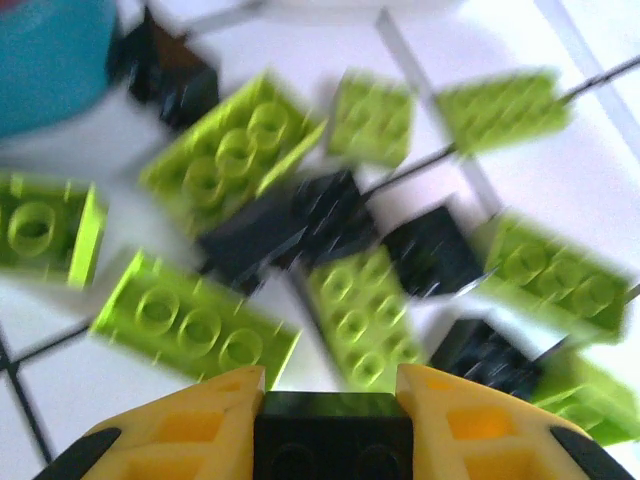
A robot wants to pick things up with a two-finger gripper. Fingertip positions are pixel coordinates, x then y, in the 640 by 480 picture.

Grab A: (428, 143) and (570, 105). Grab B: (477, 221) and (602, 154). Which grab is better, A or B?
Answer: A

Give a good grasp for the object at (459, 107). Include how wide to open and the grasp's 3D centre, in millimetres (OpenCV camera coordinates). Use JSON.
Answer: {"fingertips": [[479, 68], [521, 167]], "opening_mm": 54, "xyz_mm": [88, -61, 191]}

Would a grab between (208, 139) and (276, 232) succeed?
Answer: No

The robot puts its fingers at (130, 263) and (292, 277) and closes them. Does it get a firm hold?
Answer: No

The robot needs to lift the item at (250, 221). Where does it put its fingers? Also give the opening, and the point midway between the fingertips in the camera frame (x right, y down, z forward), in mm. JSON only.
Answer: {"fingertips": [[198, 160], [357, 291]], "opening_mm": 72, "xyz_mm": [-14, -6, 137]}

